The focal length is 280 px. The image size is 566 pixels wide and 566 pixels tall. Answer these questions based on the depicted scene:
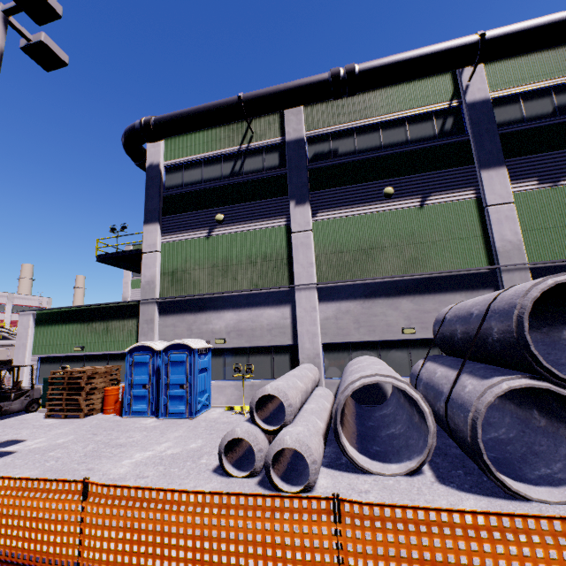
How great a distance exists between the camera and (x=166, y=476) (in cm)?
621

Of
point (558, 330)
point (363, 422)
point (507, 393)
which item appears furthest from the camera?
point (363, 422)

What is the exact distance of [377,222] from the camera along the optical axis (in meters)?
12.4

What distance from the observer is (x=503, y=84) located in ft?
40.0

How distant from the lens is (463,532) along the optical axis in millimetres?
2521

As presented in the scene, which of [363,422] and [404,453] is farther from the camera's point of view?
[363,422]

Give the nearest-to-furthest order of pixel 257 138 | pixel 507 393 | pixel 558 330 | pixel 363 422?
1. pixel 558 330
2. pixel 507 393
3. pixel 363 422
4. pixel 257 138

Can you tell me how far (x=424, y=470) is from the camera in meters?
5.88

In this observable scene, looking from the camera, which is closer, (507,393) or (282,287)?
(507,393)

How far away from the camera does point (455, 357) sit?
29.9 ft

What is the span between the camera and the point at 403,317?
1152 cm

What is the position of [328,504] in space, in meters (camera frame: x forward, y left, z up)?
(2.85, -0.46, -2.23)

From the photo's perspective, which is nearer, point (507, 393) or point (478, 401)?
point (478, 401)

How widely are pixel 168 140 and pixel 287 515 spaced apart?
58.2ft

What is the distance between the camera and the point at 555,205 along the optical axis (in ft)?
35.9

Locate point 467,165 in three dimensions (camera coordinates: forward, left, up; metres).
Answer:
(11.97, -7.80, 4.96)

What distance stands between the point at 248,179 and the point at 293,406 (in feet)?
37.8

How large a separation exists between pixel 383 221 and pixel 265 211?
18.0 ft

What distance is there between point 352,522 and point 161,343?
11516mm

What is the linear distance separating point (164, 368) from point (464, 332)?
10472 mm

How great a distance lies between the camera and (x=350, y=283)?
40.2 ft

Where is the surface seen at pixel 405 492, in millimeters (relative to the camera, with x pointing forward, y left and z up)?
(5105, -2210, -3773)

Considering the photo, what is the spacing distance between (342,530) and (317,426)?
397 cm
